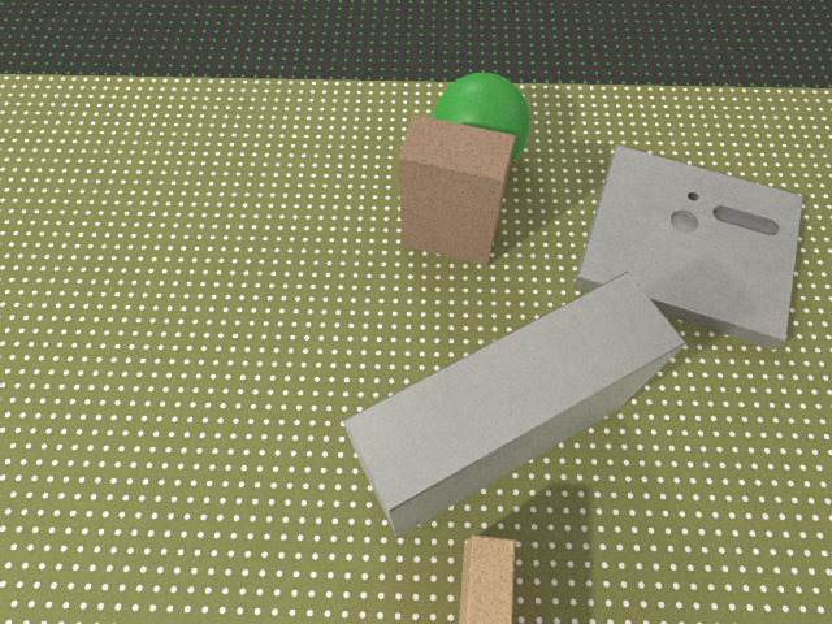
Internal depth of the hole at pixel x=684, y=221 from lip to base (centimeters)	0.6
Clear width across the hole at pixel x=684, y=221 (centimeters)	1.8
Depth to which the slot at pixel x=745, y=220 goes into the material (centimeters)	0.9
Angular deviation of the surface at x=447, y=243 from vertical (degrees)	0
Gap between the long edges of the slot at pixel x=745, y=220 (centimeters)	1.3
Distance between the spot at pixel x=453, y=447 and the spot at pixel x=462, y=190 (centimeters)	15.5
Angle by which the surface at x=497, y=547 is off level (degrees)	0
